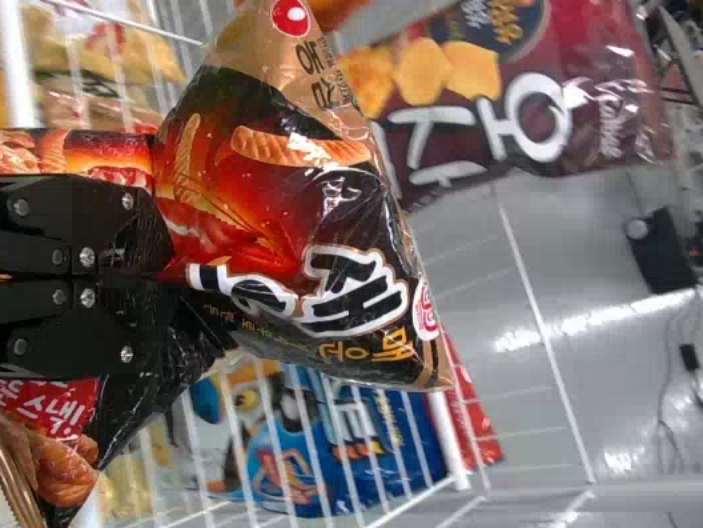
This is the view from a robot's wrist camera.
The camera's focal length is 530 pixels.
Query: What is the distance between the camera and the bag located at x=268, y=198?
Result: about 175mm
Query: Which one is farther, camera-wise: the spot at x=91, y=303 or the spot at x=595, y=48?
Result: the spot at x=595, y=48
Query: What's the depth of the spot at x=33, y=368 in this frame?
Result: about 121mm
Query: If I drew a straight line from the bag located at x=268, y=198 to the spot at x=595, y=223, how long would it be?
Result: about 3724mm
Query: distance from camera to the spot at x=595, y=223?
Result: about 3497mm
Query: The spot at x=257, y=203 is how far from the camera?
Result: about 176mm
Query: Now determine: the spot at x=8, y=196 or the spot at x=270, y=263, which is farther from the camera?
Result: the spot at x=270, y=263
Query: how far between the spot at x=33, y=368 and the spot at x=91, y=303
Result: about 22mm
